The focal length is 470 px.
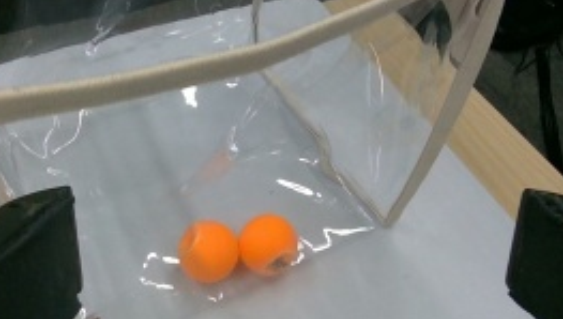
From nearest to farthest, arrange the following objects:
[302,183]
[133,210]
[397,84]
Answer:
1. [133,210]
2. [302,183]
3. [397,84]

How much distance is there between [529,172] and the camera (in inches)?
17.21

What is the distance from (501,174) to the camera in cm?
43.1

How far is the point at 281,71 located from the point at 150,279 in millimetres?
231

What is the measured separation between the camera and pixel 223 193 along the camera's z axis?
0.358 meters

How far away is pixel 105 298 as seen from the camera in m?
0.298

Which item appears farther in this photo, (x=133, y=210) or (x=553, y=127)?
(x=553, y=127)

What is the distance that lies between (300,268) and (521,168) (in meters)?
0.244

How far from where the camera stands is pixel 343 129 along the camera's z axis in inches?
16.19

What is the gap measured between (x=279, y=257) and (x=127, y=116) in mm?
188

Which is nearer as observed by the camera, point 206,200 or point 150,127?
point 206,200

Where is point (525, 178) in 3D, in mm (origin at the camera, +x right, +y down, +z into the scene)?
(220, 18, 432)

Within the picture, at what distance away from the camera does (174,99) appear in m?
0.410

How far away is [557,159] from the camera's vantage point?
1283 millimetres

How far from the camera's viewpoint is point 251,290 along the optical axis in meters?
0.315

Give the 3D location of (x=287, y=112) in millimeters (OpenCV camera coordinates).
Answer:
(5, -42, 418)

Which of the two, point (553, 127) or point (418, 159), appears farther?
point (553, 127)

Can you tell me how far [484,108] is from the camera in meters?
0.481

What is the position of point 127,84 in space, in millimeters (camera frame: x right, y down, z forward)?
(-41, -20, 122)

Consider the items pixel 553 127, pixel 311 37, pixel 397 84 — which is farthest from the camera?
pixel 553 127

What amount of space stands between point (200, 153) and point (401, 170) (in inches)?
6.59

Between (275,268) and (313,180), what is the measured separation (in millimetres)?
93

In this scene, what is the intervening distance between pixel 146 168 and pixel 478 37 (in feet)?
0.817
